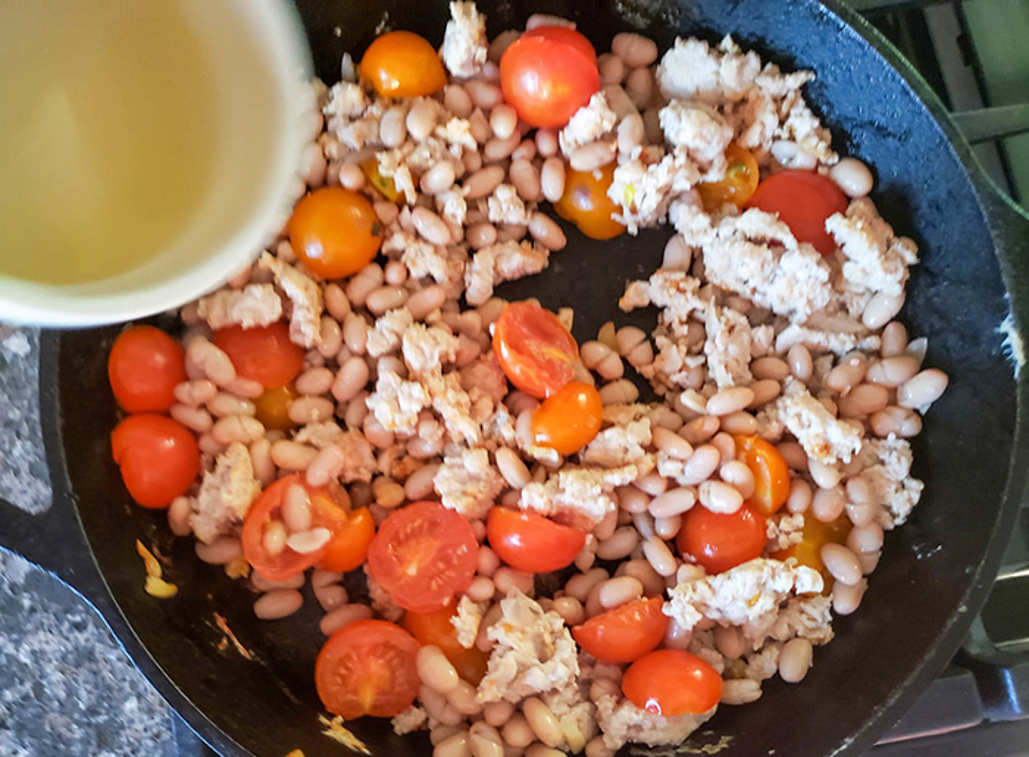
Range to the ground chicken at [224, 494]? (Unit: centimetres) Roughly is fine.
33 centimetres.
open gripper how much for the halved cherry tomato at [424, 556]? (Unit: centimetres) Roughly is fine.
I'd estimate 3 centimetres.
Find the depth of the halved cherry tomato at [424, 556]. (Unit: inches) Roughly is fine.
It's roughly 13 inches from the lens.
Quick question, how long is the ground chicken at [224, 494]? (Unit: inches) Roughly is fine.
It's about 1 inch long.
